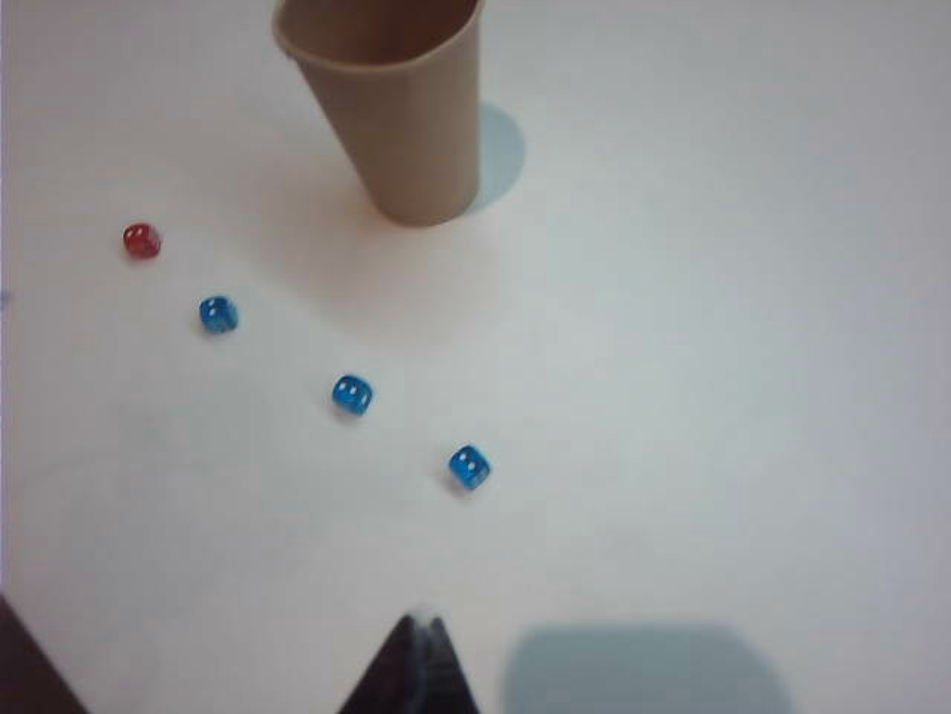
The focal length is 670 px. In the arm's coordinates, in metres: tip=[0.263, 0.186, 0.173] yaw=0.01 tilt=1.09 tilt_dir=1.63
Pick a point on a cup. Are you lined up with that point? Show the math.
Cup: pixel (407, 70)
Where the gripper would land, going straight down: (499, 699)
Offset right in the picture ≈ -0.024 m
Offset up in the picture ≈ 0.180 m
Picture right, in the arm's axes = (cos(yaw), sin(yaw)) = (cos(0.01), sin(0.01)) = (1.000, 0.010)
Picture up, in the arm's axes = (-sin(yaw), cos(yaw)) = (-0.010, 1.000)
Move = offset right · picture right + offset up · picture up = -0.024 · (1.000, 0.010) + 0.180 · (-0.010, 1.000) = (-0.026, 0.180) m
New position = tip + move = (0.263, 0.186) + (-0.026, 0.180) = (0.237, 0.366) m
Distance to move = √((-0.026)² + 0.180²) = 0.182 m
Lined up (within 0.02 m)? 0.182 ≥ 0.02, so no
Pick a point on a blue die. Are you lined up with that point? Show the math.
Blue die: pixel (470, 467)
Where the gripper would land, going straight down: (499, 699)
Offset right in the picture ≈ -0.010 m
Offset up in the picture ≈ 0.073 m
Picture right, in the arm's axes = (cos(yaw), sin(yaw)) = (cos(0.01), sin(0.01)) = (1.000, 0.010)
Picture up, in the arm's axes = (-sin(yaw), cos(yaw)) = (-0.010, 1.000)
Move = offset right · picture right + offset up · picture up = -0.010 · (1.000, 0.010) + 0.073 · (-0.010, 1.000) = (-0.011, 0.073) m
New position = tip + move = (0.263, 0.186) + (-0.011, 0.073) = (0.252, 0.259) m
Distance to move = √((-0.011)² + 0.073²) = 0.074 m
Lined up (within 0.02 m)? 0.074 ≥ 0.02, so no
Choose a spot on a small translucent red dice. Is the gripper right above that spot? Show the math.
Small translucent red dice: pixel (143, 241)
Where the gripper would land, going straight down: (499, 699)
Offset right in the picture ≈ -0.164 m
Offset up in the picture ≈ 0.184 m
Picture right, in the arm's axes = (cos(yaw), sin(yaw)) = (cos(0.01), sin(0.01)) = (1.000, 0.010)
Picture up, in the arm's axes = (-sin(yaw), cos(yaw)) = (-0.010, 1.000)
Move = offset right · picture right + offset up · picture up = -0.164 · (1.000, 0.010) + 0.184 · (-0.010, 1.000) = (-0.166, 0.182) m
New position = tip + move = (0.263, 0.186) + (-0.166, 0.182) = (0.097, 0.368) m
Distance to move = √((-0.166)² + 0.182²) = 0.246 m
Lined up (within 0.02 m)? 0.246 ≥ 0.02, so no
